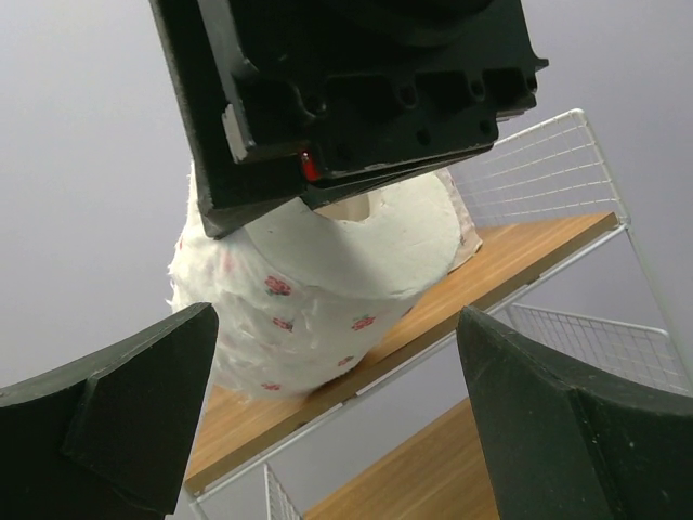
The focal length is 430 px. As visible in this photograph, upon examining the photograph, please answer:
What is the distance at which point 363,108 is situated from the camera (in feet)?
0.248

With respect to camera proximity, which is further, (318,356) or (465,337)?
(318,356)

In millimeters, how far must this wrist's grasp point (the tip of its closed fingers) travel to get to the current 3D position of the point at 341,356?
29

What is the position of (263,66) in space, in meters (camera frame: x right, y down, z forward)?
(-0.013, -0.030, 0.063)

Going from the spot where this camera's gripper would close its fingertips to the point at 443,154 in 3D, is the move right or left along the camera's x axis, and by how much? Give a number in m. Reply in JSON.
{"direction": "right", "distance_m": 0.026}

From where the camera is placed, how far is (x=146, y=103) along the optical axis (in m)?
0.474

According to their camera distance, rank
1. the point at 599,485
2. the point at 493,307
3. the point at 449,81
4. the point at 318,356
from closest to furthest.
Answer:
the point at 599,485 → the point at 449,81 → the point at 318,356 → the point at 493,307

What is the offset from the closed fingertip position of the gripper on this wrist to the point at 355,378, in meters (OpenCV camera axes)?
(0.010, 0.042, 0.078)

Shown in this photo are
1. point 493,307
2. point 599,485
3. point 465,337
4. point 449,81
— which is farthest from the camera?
point 493,307

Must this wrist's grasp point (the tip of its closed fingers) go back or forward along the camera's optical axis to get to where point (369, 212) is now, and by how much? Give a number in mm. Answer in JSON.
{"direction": "forward", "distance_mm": 27}

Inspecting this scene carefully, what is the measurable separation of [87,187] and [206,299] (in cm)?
37.0

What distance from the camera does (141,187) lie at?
0.468 meters

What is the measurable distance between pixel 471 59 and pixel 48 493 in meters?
0.111

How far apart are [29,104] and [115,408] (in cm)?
48.4

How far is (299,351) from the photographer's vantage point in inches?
6.40

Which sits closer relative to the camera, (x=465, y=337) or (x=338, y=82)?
(x=338, y=82)

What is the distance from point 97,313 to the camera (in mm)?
432

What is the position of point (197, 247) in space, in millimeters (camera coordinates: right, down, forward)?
(-58, -7, 163)

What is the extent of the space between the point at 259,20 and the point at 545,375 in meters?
0.082

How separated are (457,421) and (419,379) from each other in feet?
0.343

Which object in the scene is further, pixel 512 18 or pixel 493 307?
pixel 493 307

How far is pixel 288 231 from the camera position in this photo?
0.143 meters

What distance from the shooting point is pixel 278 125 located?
6.8 centimetres

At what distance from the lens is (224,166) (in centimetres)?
8.0

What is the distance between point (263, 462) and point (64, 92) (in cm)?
44.5

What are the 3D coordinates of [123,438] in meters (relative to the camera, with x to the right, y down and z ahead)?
(-0.049, 0.037, 0.090)

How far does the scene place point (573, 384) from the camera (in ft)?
0.261
